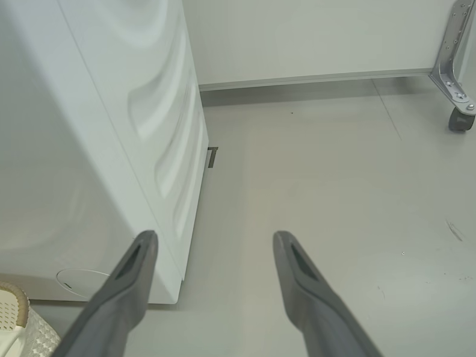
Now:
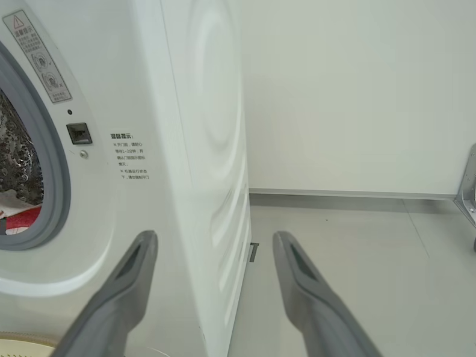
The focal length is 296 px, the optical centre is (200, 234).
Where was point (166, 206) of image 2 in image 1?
[25, 58]
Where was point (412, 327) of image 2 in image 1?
[382, 215]
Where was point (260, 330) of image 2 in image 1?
[222, 239]
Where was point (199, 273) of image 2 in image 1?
[118, 169]
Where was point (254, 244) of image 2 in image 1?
[212, 148]
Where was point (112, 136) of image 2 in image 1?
out of view
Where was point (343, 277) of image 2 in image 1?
[310, 173]
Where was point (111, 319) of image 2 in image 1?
on the gripper
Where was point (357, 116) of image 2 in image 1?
out of view
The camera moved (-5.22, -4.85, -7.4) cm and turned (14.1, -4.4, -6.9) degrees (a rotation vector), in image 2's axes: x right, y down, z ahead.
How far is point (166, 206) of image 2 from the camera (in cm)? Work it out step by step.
Same point in image 1: (25, 58)
Lens distortion: small
Corrected for the turn = (25, 58) rotated by (-14.1, 4.4, 6.9) degrees = (86, 135)
Shift in x = 86 - 166 = -80 px
Pixels from centre = 86 - 200 = -114 px
Depth = (focal length · move right - pixels from centre · move ahead) / shift = (296 · (-5.22) - (-114) · (-7.4)) / (-80) = (-1545.12 - 843.6) / (-80) = -2388.72 / (-80) = 29.9 cm
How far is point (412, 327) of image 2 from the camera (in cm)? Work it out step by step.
Same point in image 1: (382, 215)
Lens distortion: too large to triangulate
Depth ≈ 57.3 cm
